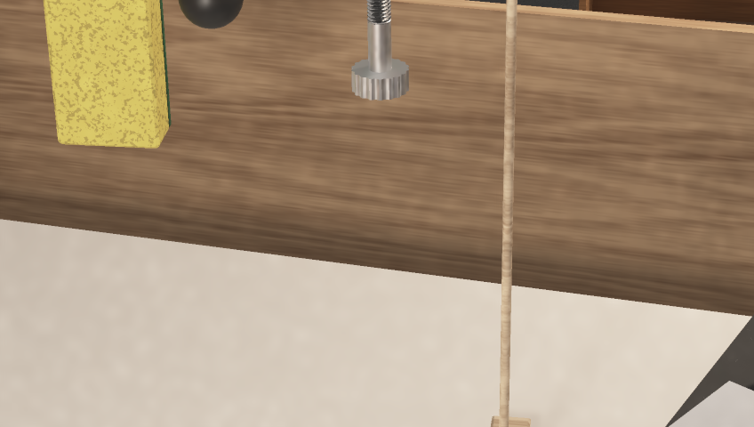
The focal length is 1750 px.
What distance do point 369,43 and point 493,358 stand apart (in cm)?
39.8

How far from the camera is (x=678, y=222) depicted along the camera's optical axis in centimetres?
173.3

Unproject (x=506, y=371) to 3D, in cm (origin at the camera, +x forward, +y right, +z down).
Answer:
(123.9, 9.2, 11.2)

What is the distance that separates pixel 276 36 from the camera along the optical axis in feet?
5.797

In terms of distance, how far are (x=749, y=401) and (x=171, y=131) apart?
2.633ft

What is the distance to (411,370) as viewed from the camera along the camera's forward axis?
1437 millimetres

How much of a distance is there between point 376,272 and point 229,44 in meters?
0.340

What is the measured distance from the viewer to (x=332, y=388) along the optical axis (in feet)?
4.645

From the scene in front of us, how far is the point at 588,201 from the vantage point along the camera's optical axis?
1751 mm

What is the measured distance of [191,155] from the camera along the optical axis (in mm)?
1861

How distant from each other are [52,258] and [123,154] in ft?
0.951

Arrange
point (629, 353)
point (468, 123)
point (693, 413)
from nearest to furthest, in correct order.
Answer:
point (693, 413)
point (629, 353)
point (468, 123)

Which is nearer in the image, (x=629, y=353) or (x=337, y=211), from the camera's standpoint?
(x=629, y=353)

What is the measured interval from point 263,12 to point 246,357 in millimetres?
440

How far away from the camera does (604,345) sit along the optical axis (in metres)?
1.466

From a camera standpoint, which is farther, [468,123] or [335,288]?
[468,123]

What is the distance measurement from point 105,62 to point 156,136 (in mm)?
62

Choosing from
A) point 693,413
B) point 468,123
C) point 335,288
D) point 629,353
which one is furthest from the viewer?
point 468,123

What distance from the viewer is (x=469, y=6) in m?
1.696

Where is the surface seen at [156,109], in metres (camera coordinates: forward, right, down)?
(1.188, -0.150, -0.071)

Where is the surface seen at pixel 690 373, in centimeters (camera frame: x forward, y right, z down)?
(142.6, 25.6, 13.0)

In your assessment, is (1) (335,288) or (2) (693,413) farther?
(1) (335,288)

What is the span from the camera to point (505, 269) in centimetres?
120.0
